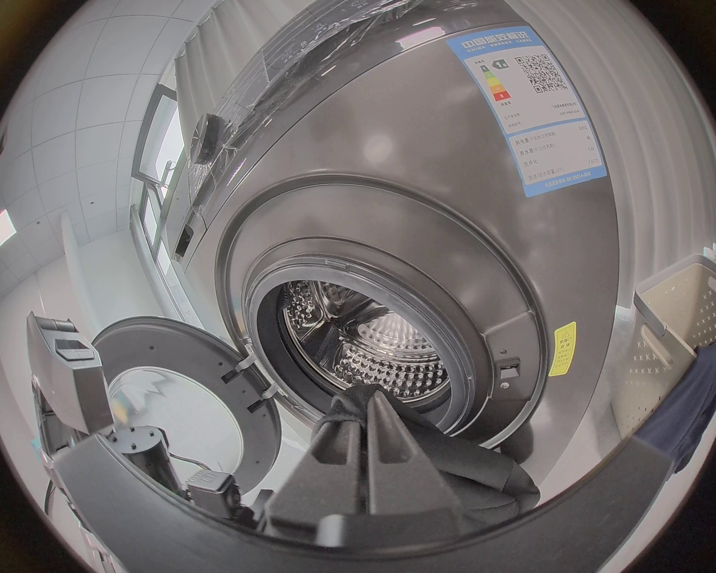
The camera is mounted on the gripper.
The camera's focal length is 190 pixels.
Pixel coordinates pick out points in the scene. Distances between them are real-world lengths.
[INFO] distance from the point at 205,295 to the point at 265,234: 23.4 cm
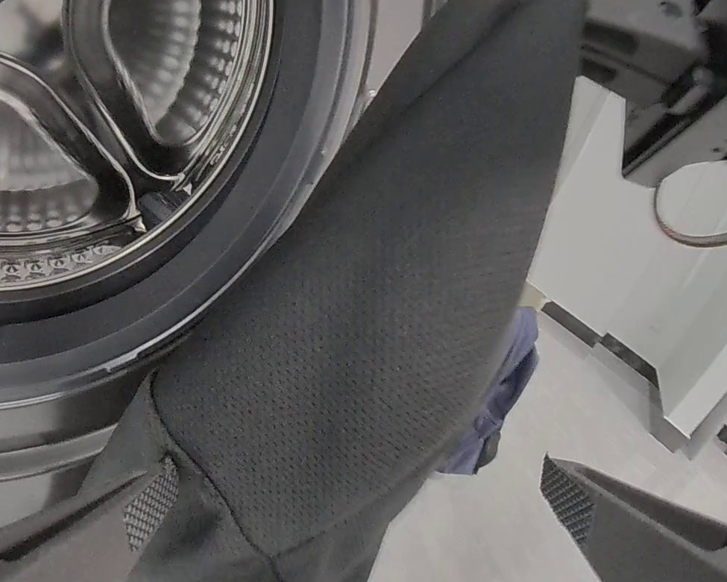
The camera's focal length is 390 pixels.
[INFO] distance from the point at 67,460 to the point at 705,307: 263.3 cm
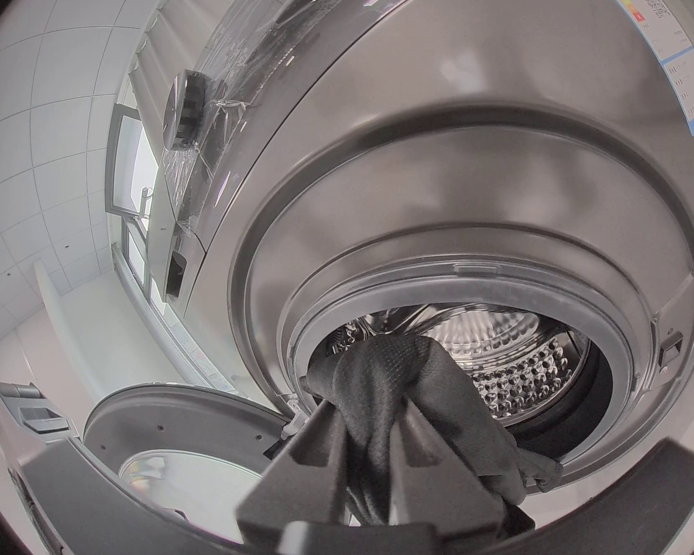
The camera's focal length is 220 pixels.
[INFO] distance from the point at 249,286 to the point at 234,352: 12.9 cm
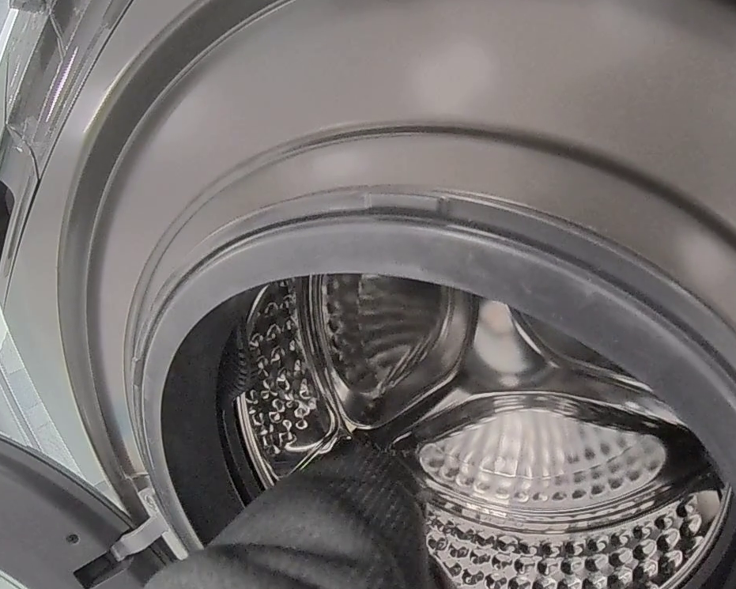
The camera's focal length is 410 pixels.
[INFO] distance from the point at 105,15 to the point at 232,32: 6.6 cm
